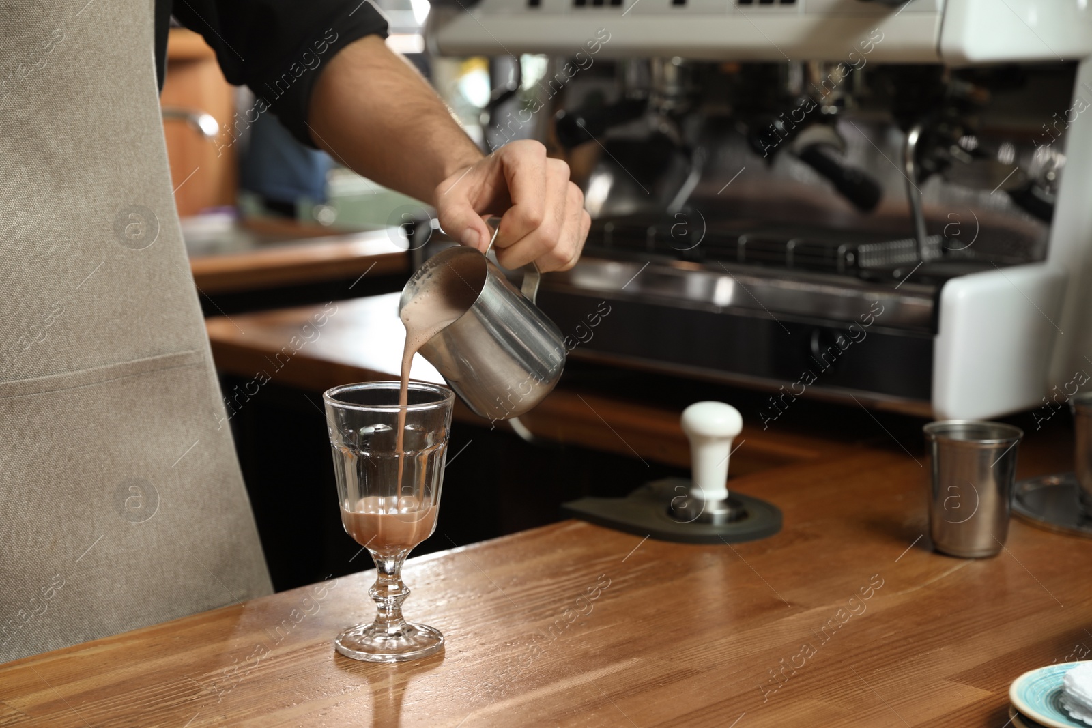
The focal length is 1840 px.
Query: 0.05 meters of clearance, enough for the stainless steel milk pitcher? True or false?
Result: false
